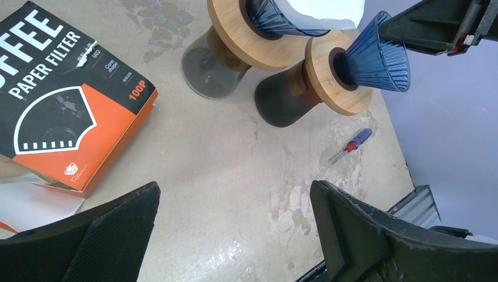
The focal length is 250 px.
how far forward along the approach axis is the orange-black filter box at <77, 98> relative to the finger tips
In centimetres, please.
10 centimetres
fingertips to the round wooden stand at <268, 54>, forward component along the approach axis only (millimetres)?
159 millimetres
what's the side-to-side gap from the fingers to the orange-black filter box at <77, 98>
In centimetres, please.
left 15 centimetres
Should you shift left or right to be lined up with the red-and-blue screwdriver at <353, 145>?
right
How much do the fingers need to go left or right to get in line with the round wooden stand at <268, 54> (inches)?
right 1 inch
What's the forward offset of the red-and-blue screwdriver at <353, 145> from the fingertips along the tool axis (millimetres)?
258 millimetres
